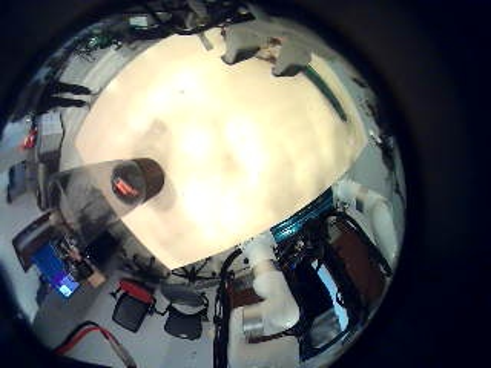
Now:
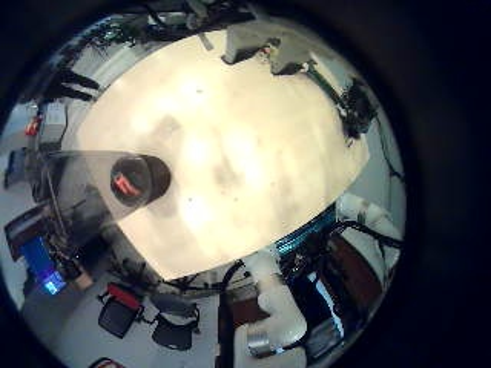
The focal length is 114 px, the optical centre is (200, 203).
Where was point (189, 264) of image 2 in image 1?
[189, 252]
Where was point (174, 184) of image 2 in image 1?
[168, 182]
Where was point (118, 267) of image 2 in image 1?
[129, 263]
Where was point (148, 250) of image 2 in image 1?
[152, 243]
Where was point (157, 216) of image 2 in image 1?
[156, 211]
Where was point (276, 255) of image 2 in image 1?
[273, 241]
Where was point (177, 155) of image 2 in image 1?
[168, 155]
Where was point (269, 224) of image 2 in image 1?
[260, 212]
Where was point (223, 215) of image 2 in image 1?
[215, 206]
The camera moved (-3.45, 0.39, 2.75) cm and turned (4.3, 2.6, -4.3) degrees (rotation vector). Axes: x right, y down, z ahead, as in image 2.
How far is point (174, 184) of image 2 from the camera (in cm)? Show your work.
Match in image 1: (168, 182)
Lens distortion: small
Without the rotation = (168, 182) rotated by (-4.3, -2.6, 4.3) degrees = (164, 188)
Disparity in x = 164 − 174 = -10 px
Pixels from centre = 164 − 200 = -36 px
Depth = (focal length × move right − pixels from centre × move ahead) ÷ disparity = (114 × (-3.45) − (-36) × 2.75) ÷ (-10) = (-393.3 − (-99)) ÷ (-10) = -294.3 ÷ (-10) = 29.4 cm
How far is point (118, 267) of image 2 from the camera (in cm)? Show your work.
Match in image 1: (129, 263)
Lens distortion: too large to triangulate
Depth by eye ≈ 157.7 cm
